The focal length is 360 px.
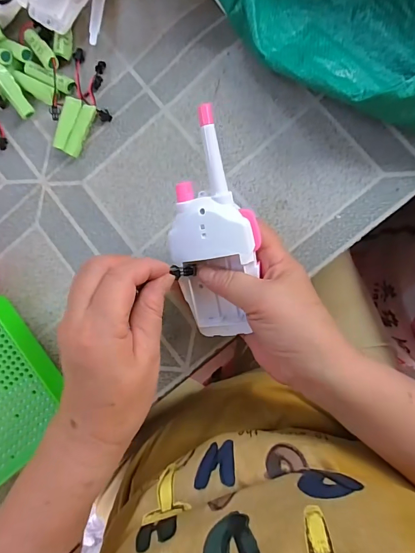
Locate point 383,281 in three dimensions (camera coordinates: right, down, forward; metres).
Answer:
(0.284, 0.007, 0.592)

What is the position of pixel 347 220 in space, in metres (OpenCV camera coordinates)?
(0.123, -0.050, 0.320)

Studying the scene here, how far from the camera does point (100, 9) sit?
1.077ft

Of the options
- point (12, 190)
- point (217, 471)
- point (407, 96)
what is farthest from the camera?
point (12, 190)

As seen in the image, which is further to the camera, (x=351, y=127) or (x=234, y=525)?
(x=351, y=127)

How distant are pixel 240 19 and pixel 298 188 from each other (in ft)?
0.508

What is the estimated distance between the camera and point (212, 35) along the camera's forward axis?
0.331 m

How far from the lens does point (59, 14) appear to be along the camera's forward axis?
1.061ft

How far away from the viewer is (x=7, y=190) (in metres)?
0.360

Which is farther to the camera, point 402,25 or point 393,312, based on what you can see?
point 393,312

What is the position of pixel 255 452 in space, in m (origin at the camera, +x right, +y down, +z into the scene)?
(0.039, 0.144, 0.298)

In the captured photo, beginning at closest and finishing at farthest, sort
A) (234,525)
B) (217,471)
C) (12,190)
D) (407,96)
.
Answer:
(234,525) → (407,96) → (217,471) → (12,190)

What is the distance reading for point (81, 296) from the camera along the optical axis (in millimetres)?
226

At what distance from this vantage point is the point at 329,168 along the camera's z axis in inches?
12.70

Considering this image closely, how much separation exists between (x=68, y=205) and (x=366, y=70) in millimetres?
299

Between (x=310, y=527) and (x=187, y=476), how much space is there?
4.76 inches

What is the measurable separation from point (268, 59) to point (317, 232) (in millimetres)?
153

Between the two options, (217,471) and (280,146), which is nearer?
(217,471)

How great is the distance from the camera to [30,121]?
1.169 feet

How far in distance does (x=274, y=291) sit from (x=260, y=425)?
16.3cm

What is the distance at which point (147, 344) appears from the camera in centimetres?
23.4

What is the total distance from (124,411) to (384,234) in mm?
538

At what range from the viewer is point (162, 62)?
340 millimetres
